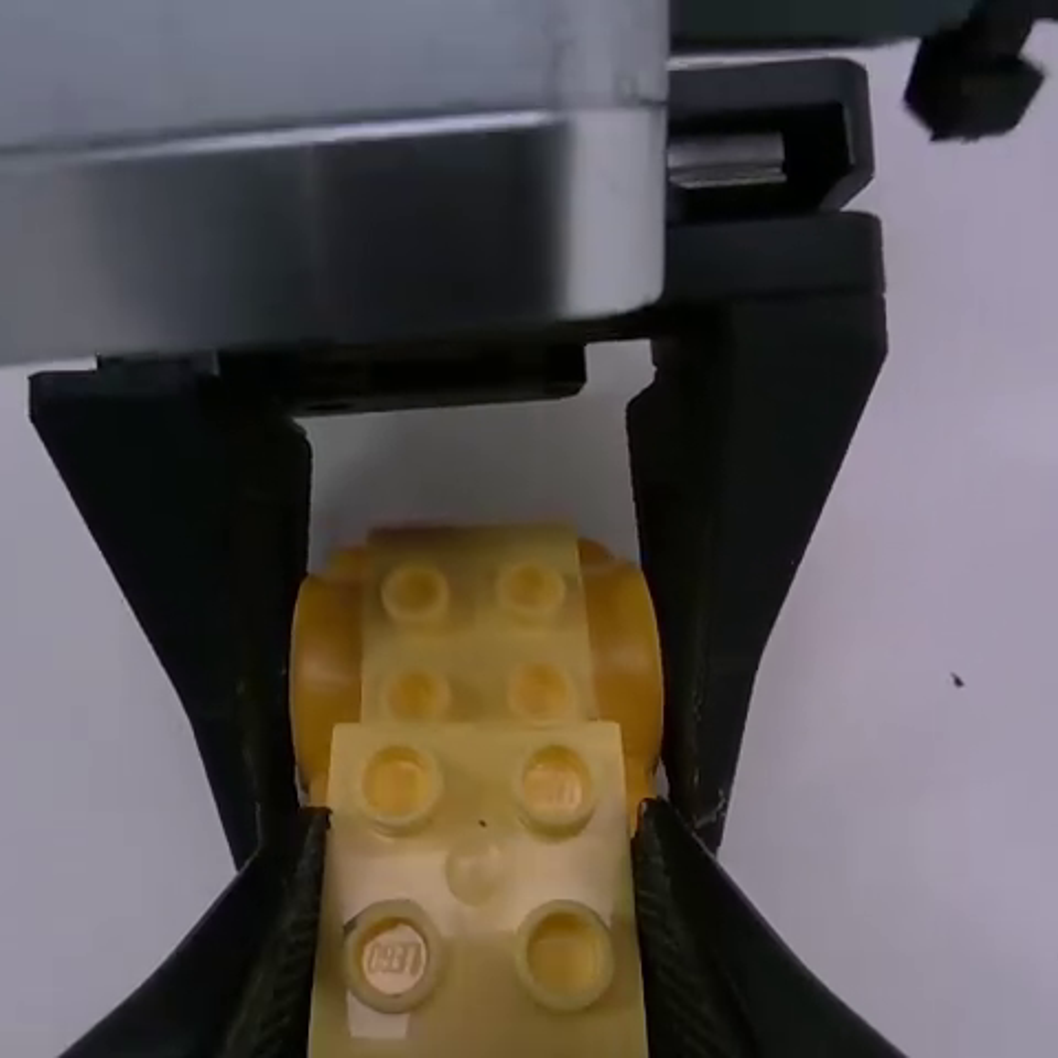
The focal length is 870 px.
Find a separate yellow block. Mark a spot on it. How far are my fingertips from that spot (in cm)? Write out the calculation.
Where the fingertips would meet: pixel (485, 856), depth: about 9.5 cm
Separate yellow block: pixel (503, 964), depth: about 6.3 cm
Ahead = object depth - fingertip depth = 6.3 - 9.5 = -3.2 cm
Right of the fingertips: about 0.1 cm
Down from the fingertips: about -0.4 cm
Straight-line distance = sqrt(ahead^2 + right^2 + down^2) = sqrt((-3.2)^2 + 0.1^2 + (-0.4)^2) = 3.2 cm
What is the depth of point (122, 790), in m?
0.149
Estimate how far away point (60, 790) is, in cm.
14.9
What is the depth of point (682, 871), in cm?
7.7
